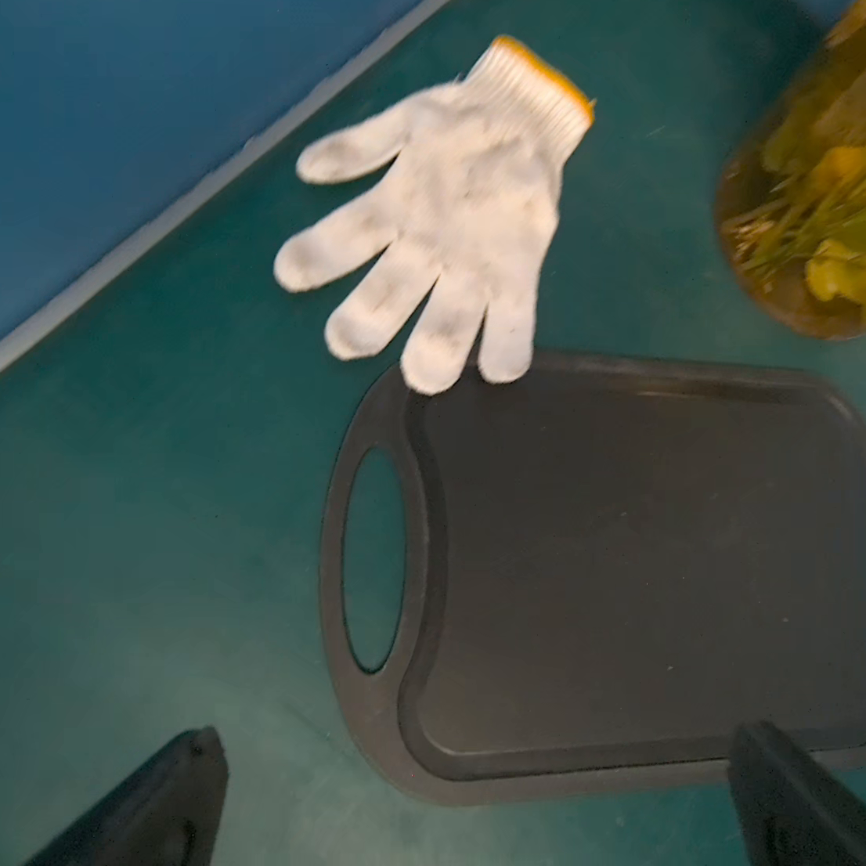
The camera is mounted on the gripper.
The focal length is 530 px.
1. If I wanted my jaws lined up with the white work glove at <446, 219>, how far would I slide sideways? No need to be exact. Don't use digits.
left nineteen millimetres
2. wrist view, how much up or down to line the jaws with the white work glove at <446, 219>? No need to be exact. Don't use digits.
up fifty-one millimetres
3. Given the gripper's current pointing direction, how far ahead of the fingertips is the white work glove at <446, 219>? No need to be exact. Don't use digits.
two hundred thirty-one millimetres
